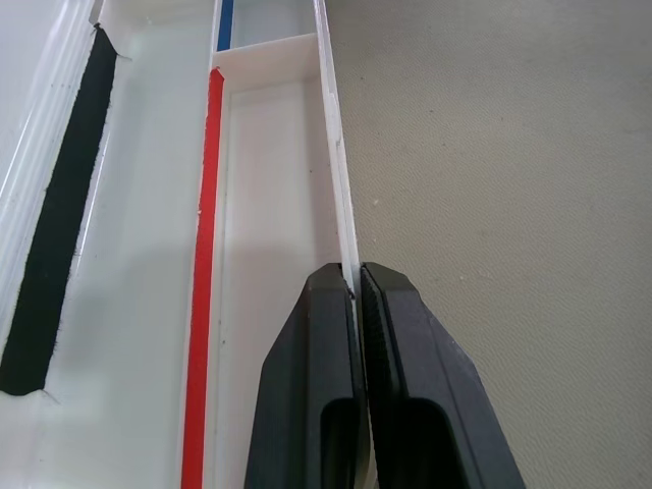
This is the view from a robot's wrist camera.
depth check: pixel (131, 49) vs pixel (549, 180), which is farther pixel (131, 49)
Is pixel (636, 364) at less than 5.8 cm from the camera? no
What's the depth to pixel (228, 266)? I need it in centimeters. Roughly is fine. roughly 12 cm
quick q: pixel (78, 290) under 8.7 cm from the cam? no
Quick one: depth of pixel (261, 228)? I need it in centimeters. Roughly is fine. roughly 13 cm
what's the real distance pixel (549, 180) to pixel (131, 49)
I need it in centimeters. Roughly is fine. roughly 17 cm
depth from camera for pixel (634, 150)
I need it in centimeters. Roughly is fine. roughly 13 cm
